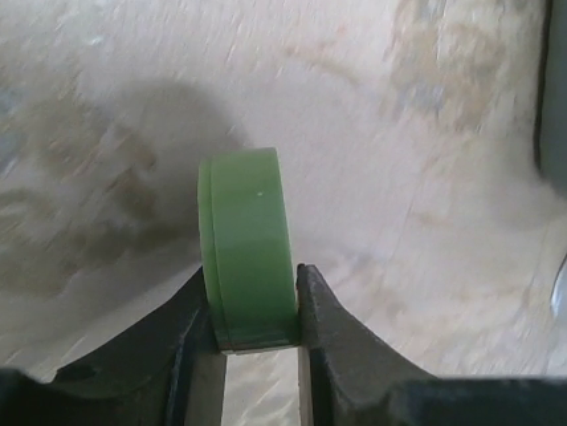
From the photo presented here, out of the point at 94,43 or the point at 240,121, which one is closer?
the point at 94,43

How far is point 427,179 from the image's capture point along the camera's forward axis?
0.699 ft

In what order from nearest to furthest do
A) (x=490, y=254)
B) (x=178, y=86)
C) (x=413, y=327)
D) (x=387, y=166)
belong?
1. (x=178, y=86)
2. (x=387, y=166)
3. (x=413, y=327)
4. (x=490, y=254)

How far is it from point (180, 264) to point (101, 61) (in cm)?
6.3

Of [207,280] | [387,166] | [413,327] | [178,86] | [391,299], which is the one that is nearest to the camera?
[207,280]

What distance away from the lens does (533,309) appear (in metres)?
0.334

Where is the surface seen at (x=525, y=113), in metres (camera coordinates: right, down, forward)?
(0.116, -0.047, 0.242)

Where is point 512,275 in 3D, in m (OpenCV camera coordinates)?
(0.132, 0.036, 0.296)

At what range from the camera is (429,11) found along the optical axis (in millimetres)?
178

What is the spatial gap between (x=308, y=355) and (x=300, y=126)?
9.3 centimetres

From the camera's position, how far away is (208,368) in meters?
0.106

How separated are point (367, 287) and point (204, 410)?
0.406 ft

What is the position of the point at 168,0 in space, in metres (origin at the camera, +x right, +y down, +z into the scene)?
(-0.028, -0.052, 0.123)

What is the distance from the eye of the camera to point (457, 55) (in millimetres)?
196

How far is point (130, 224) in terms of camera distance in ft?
0.459

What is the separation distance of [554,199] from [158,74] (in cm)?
25.3

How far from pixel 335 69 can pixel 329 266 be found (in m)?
0.073

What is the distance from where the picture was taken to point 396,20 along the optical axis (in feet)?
0.560

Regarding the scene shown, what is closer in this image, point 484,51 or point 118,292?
point 118,292

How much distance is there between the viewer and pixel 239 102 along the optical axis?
0.479 feet

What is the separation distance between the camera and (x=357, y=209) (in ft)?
0.633

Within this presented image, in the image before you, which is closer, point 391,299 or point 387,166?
point 387,166
